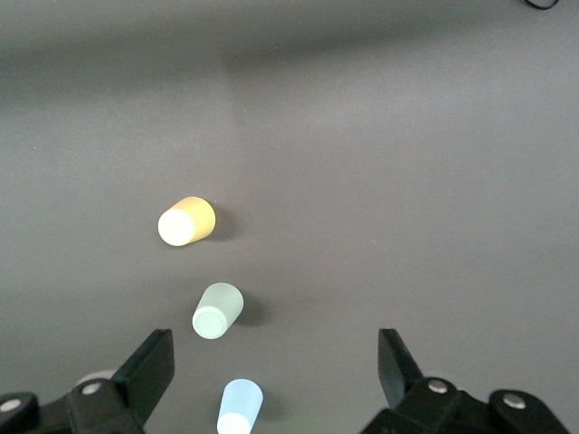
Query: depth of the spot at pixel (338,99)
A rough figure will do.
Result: 56 centimetres.
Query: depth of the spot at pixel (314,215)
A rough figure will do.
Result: 60 centimetres.
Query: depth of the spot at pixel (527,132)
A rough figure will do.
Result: 56 centimetres.
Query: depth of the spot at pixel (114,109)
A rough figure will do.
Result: 58 centimetres.
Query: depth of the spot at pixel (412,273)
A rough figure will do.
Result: 61 centimetres.
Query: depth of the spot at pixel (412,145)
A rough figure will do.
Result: 57 centimetres.
